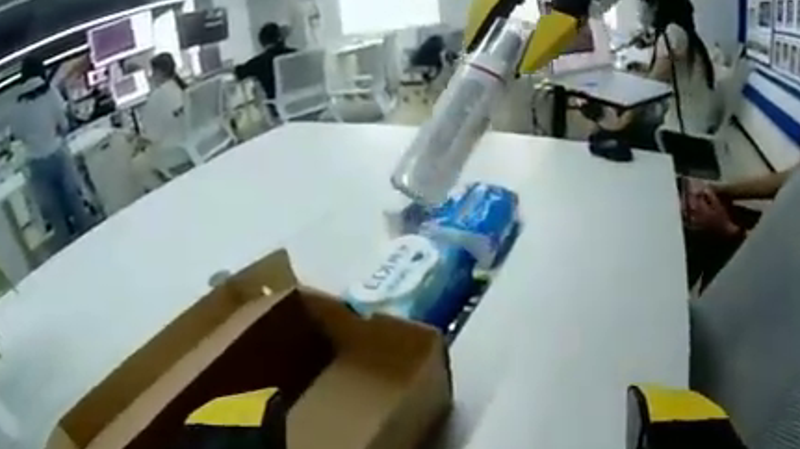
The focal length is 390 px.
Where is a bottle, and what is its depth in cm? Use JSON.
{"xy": [429, 167], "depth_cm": 20.4}
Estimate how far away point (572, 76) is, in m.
1.01
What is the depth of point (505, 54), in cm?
20.8
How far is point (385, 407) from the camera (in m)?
0.32
